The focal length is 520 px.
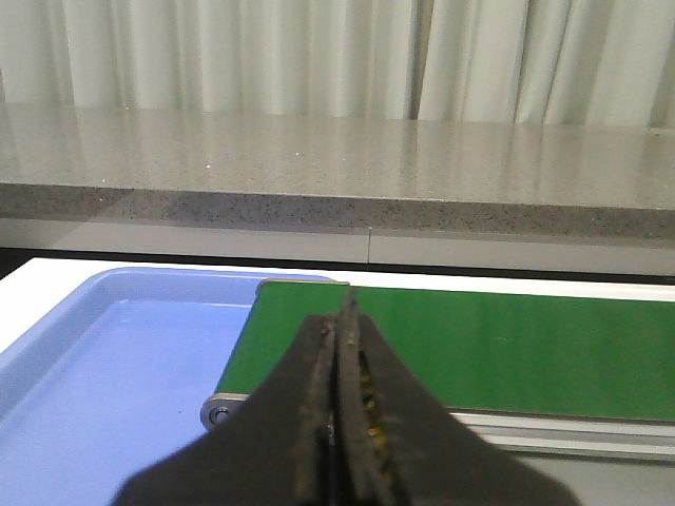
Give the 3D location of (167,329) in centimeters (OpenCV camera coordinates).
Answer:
(-16.2, 9.5, 49.3)

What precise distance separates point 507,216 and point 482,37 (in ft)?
2.111

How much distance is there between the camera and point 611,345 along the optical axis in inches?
14.64

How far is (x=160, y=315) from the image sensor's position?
51.7cm

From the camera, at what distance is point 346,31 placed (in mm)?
1085

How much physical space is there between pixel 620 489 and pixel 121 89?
1166 mm

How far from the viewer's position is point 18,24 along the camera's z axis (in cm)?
110.1

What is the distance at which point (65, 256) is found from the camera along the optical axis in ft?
2.127

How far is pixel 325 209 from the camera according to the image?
608 mm

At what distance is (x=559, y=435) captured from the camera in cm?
30.5

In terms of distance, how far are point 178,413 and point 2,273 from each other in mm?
384

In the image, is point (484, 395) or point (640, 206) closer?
point (484, 395)

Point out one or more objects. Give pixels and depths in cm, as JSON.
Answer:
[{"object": "blue tray", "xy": [96, 369], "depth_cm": 43.3}, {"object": "green belt", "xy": [506, 342], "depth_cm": 37.3}]

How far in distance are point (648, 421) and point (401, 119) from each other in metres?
0.924

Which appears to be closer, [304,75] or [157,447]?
[157,447]

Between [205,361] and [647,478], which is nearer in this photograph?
[647,478]

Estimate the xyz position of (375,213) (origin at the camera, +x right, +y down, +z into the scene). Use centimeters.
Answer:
(4.4, -1.9, 60.7)

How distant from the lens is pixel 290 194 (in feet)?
1.981
